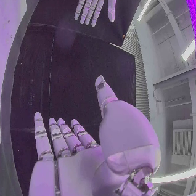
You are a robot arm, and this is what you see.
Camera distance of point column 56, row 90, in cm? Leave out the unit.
71.8
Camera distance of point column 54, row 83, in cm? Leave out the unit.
71.1
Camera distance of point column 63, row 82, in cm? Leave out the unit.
75.0
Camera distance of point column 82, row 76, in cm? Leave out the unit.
84.5
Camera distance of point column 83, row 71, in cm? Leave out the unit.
84.7
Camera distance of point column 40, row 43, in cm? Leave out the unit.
61.8
